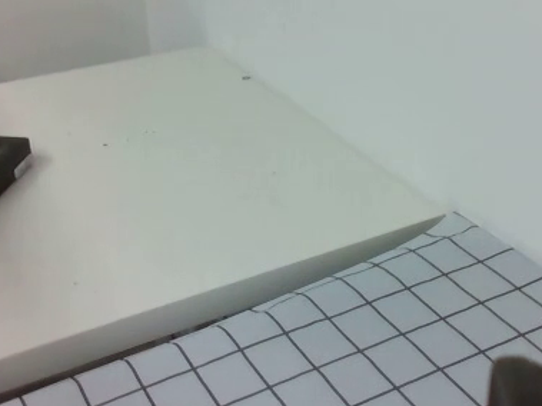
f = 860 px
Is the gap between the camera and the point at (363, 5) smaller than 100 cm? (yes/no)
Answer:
Yes
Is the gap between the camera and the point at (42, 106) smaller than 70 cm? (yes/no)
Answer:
No
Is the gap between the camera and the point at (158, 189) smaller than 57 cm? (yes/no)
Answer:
No
